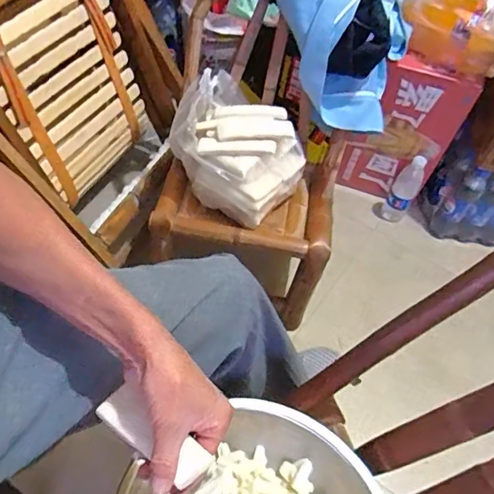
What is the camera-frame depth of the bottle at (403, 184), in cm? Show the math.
Edges: (423, 156), (386, 220)
True span parallel to the image plane ~ 19.9 cm
Span in the image = sqrt((423 - 386)**2 + (220 - 156)**2) = 74 px
Focal length ~ 490 px
Depth = focal length * true span / span in the image = 490 * 19.9 / 74 = 131.8 cm
